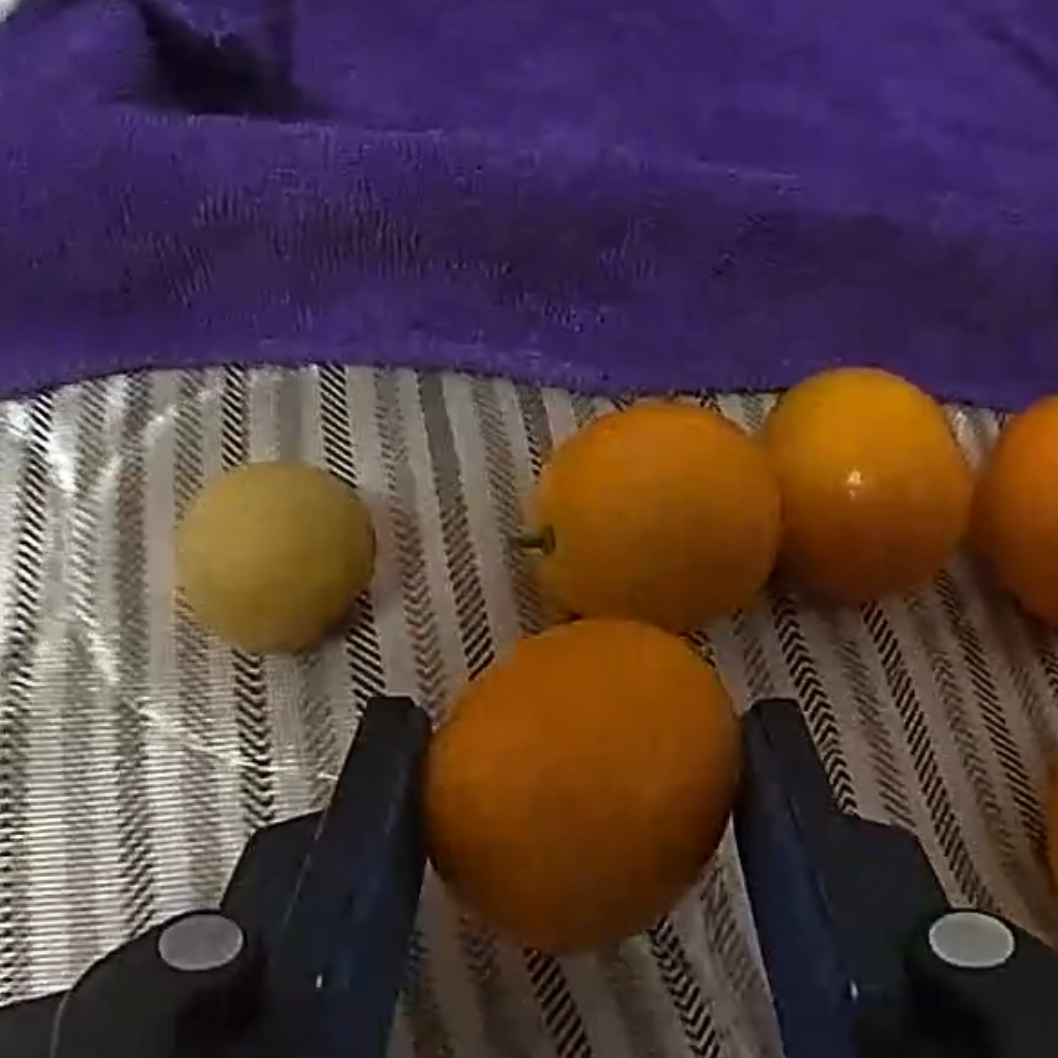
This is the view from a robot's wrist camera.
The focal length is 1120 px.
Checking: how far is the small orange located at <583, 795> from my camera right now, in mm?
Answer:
98 mm
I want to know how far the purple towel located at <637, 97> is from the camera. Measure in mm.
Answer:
238 mm
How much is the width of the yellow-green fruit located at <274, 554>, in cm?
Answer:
2.6 cm
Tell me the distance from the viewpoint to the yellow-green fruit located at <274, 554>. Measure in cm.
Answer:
13.3 cm
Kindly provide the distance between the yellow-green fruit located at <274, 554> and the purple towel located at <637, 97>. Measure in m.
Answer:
0.147 m
